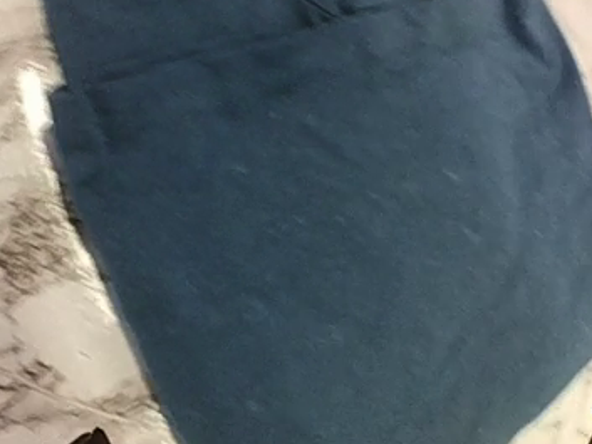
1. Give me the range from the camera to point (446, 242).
Approximately 243 mm.
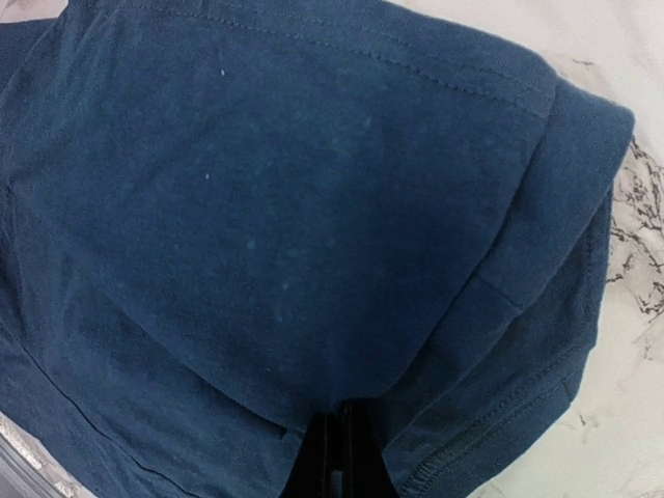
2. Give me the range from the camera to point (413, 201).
Approximately 98 mm.
